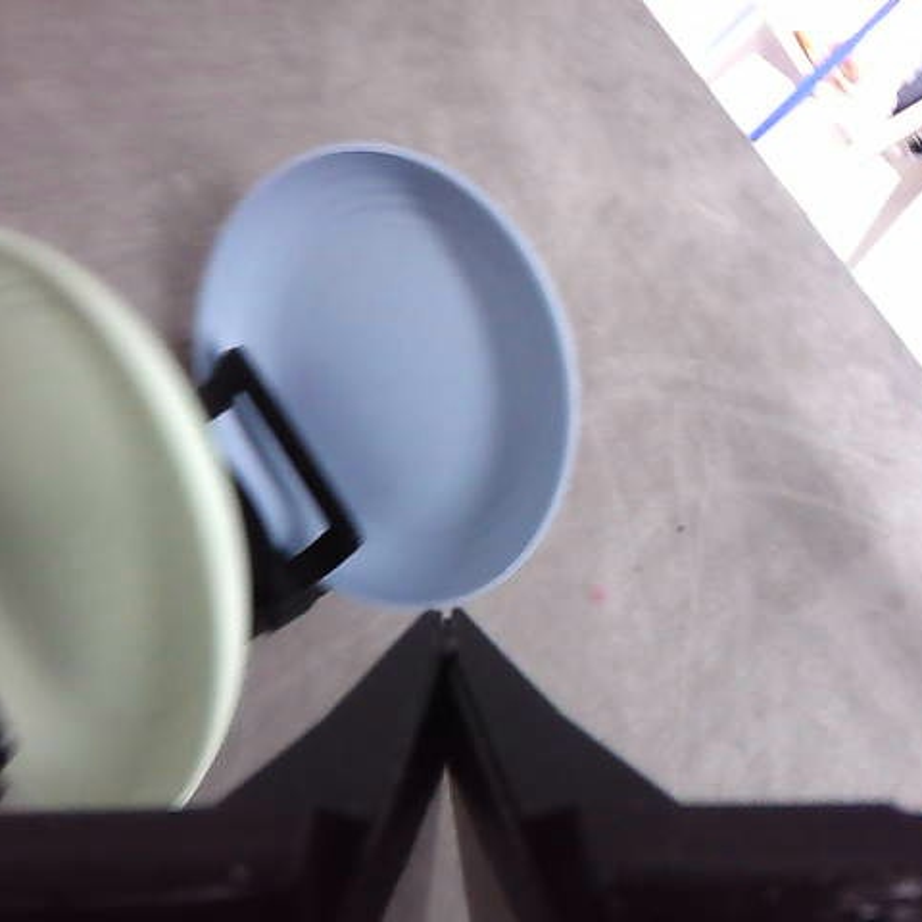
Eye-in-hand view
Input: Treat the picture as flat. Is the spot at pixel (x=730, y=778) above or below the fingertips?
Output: below
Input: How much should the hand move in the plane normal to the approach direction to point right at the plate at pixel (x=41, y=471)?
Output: 14.0 cm left, 3.8 cm down
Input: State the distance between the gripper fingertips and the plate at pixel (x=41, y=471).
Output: approx. 23.0 cm
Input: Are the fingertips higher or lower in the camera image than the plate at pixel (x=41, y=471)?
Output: lower
